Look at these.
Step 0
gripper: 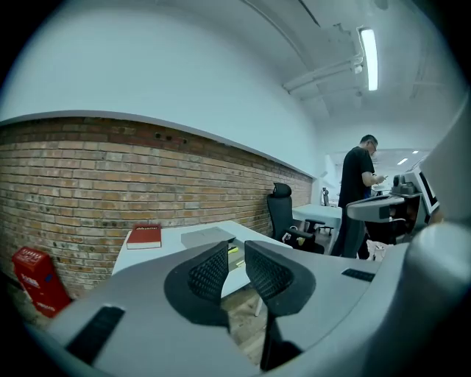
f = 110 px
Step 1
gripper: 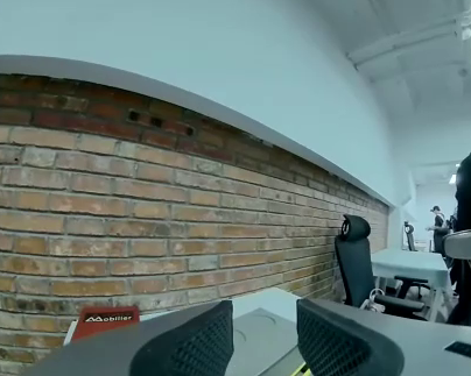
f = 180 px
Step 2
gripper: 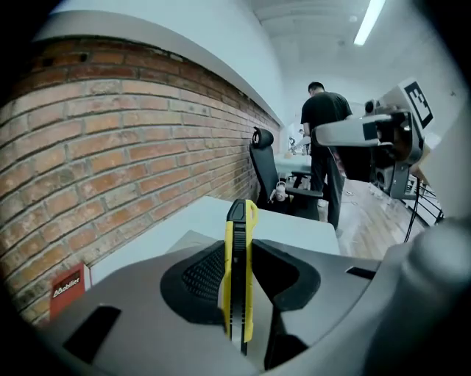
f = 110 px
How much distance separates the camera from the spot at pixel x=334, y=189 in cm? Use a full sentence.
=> Seen from the camera, the spot at pixel x=334, y=189 lies at a depth of 90.9cm.
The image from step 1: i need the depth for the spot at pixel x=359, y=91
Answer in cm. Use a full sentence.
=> The camera is separated from the spot at pixel x=359, y=91 by 133.3cm.
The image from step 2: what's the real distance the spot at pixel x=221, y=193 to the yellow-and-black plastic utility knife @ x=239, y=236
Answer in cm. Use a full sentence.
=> The distance of the spot at pixel x=221, y=193 from the yellow-and-black plastic utility knife @ x=239, y=236 is about 61.9cm.
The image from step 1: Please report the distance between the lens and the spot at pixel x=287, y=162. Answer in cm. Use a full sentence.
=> The distance from the camera to the spot at pixel x=287, y=162 is 85.8cm.
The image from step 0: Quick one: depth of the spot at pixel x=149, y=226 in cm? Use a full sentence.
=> The spot at pixel x=149, y=226 lies at roughly 56.1cm from the camera.
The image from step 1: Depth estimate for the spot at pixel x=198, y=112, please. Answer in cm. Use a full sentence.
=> The range from the camera to the spot at pixel x=198, y=112 is 58.2cm.
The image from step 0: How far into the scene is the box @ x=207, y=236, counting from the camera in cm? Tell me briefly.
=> Measured from the camera, the box @ x=207, y=236 is 53.9cm away.
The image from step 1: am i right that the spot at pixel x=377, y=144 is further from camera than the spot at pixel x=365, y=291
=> Yep.
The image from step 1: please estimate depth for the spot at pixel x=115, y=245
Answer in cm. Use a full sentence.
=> The picture puts the spot at pixel x=115, y=245 at a depth of 44.8cm.
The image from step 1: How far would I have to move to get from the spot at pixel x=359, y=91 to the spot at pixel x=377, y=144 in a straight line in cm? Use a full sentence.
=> As the crow flies, the spot at pixel x=359, y=91 to the spot at pixel x=377, y=144 is 55.2cm.
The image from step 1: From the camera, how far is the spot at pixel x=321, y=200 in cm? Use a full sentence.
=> Seen from the camera, the spot at pixel x=321, y=200 lies at a depth of 98.6cm.
